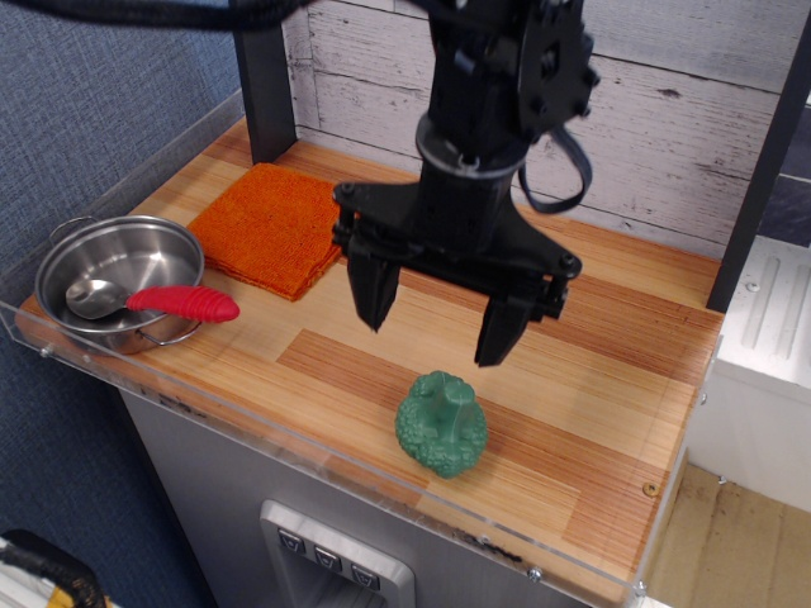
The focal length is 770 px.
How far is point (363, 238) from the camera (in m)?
0.313
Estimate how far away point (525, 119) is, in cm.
24.2
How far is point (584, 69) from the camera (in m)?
0.245
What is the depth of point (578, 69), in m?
0.243
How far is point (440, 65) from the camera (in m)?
0.248
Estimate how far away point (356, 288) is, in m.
0.330
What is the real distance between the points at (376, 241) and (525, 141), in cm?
8.5
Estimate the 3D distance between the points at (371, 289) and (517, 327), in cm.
6.3
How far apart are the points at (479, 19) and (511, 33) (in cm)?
1.7
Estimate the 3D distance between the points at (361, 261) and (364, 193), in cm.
2.8
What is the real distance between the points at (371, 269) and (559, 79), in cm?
11.4
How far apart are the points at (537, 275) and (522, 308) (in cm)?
1.5
